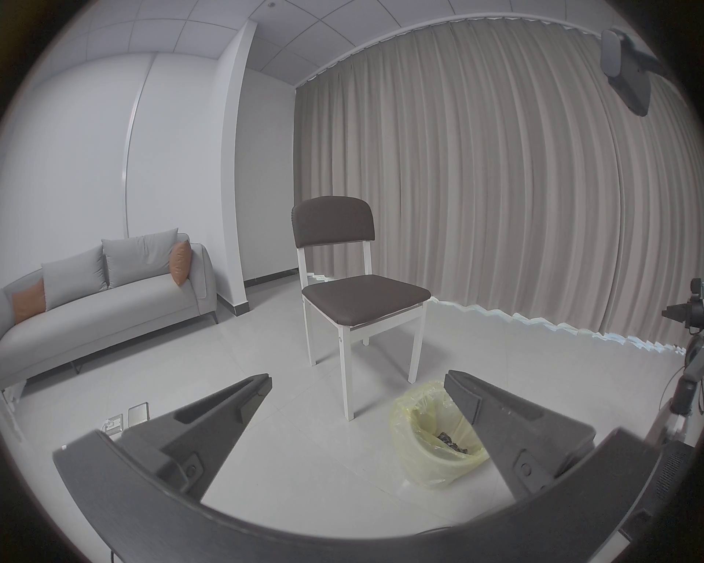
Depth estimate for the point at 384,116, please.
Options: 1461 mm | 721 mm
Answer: 1461 mm
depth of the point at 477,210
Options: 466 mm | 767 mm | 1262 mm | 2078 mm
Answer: 1262 mm
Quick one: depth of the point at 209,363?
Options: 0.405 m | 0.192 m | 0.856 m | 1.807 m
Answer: 0.856 m
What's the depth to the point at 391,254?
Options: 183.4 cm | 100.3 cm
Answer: 183.4 cm
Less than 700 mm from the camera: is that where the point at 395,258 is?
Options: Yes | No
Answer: No
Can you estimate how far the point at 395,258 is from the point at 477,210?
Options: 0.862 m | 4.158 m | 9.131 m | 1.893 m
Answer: 0.862 m
